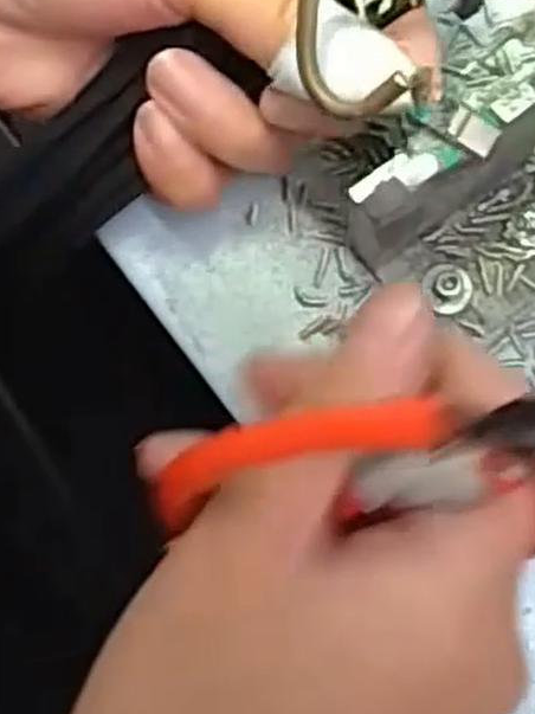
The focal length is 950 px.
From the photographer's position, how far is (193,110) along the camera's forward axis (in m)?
0.20

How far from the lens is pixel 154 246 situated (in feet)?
0.79

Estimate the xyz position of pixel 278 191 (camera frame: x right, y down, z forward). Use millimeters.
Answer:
(3, -43, 240)

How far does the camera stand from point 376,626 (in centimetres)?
15.2

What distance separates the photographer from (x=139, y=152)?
20.9 centimetres

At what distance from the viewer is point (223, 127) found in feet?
0.66

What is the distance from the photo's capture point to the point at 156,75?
19.7cm

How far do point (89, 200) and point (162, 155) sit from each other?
0.078ft

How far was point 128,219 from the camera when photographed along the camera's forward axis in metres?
0.24

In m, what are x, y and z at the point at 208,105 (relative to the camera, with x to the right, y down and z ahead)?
(-0.012, -0.054, 0.200)

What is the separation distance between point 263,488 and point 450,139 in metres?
0.08

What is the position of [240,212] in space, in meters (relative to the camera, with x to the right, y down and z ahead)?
(-0.007, -0.037, 0.238)

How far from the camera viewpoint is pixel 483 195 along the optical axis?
230mm

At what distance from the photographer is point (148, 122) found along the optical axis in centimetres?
20.4

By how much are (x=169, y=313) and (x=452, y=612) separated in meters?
0.11
